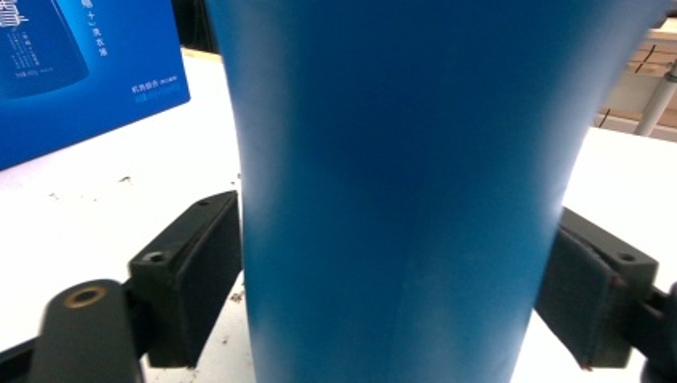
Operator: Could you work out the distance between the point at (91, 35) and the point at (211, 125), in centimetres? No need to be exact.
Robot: 11
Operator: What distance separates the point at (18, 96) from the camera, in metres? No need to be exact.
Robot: 0.24
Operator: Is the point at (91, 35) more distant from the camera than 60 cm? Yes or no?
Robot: No.
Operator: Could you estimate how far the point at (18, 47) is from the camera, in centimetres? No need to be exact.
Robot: 23
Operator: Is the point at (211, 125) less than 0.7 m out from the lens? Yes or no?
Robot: Yes.
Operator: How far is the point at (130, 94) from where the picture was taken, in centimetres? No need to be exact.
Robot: 31
